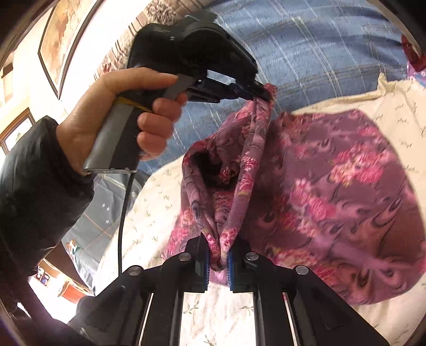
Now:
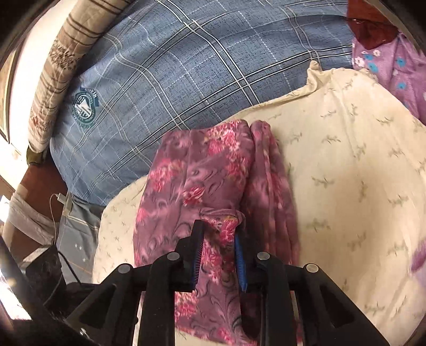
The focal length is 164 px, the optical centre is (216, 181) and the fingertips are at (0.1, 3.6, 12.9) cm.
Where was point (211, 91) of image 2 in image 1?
[305, 76]
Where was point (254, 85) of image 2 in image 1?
[340, 81]
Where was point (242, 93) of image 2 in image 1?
[330, 84]
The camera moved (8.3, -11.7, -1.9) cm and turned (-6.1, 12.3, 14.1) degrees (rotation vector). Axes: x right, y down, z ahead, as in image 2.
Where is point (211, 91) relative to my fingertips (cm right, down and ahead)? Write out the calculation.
In image 1: (305, 76)
Lens distortion: too large to triangulate
Depth by eye ≈ 28.4 cm
Right of the camera ≈ -1.0 cm
Down from the camera ≈ -17.6 cm
Offset = (right, down, depth) - fingertips = (-1.0, -17.6, 28.4) - (0.1, 3.6, 12.9) = (-1.1, -21.2, 15.5) cm
Would the fingertips close on that exact spot? no
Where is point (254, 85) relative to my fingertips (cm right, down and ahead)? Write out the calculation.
In image 1: (340, 81)
Lens distortion: too large to triangulate
Depth by eye ≈ 26.1 cm
Right of the camera ≈ 7.1 cm
Down from the camera ≈ -17.9 cm
Offset = (right, down, depth) - fingertips = (7.1, -17.9, 26.1) - (0.1, 3.6, 12.9) = (7.0, -21.5, 13.2) cm
Would the fingertips close on that exact spot? no
